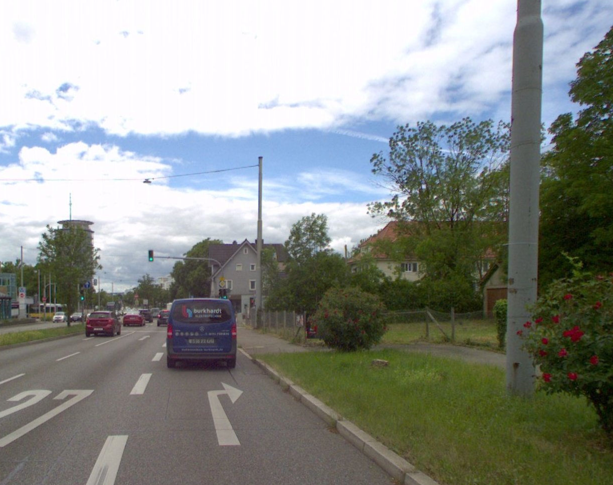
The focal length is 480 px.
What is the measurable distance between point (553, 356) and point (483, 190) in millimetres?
38938

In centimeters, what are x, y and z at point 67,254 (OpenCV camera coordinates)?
(-1683, 62, 3140)

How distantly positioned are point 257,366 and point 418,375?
5.31 meters

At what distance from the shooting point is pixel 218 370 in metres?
11.9

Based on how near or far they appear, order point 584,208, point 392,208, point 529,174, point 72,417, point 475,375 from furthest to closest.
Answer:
point 392,208, point 584,208, point 475,375, point 529,174, point 72,417

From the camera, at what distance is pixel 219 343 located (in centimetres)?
1167

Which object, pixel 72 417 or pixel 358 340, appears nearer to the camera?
pixel 72 417

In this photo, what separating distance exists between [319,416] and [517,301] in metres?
3.19

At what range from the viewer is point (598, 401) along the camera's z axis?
5.43 m

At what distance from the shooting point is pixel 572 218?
101ft

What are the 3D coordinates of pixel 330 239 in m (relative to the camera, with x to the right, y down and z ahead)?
(1.15, -0.09, 32.23)

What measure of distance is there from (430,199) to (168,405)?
32.1 m

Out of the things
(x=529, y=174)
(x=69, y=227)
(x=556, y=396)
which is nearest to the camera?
(x=556, y=396)

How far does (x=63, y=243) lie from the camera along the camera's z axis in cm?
2971

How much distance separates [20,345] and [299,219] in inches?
766

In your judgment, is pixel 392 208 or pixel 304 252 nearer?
pixel 304 252

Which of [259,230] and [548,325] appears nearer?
[548,325]

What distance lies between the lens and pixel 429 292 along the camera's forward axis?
35340 mm

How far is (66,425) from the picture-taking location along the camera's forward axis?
5740 millimetres

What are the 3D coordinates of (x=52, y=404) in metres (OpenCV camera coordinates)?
(-4.06, 2.53, 6.86)

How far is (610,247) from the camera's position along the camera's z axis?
96.4 ft

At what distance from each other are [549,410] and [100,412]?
603 centimetres

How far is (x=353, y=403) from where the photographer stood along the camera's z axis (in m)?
6.92
